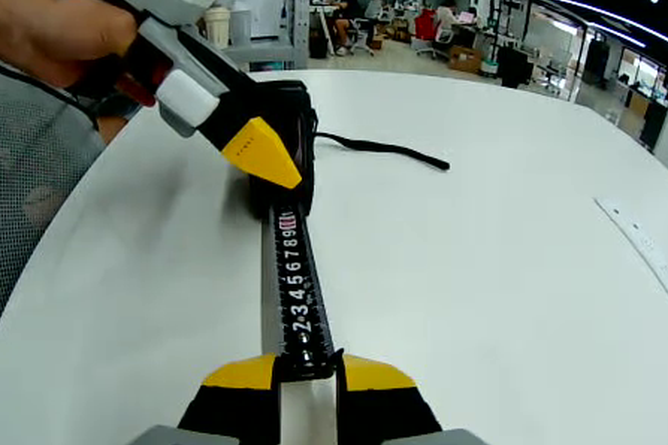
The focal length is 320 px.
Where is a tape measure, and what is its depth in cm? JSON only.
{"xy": [305, 347], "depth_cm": 12.3}
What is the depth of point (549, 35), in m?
3.859
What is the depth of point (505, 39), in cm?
382.7
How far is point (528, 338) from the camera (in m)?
0.147
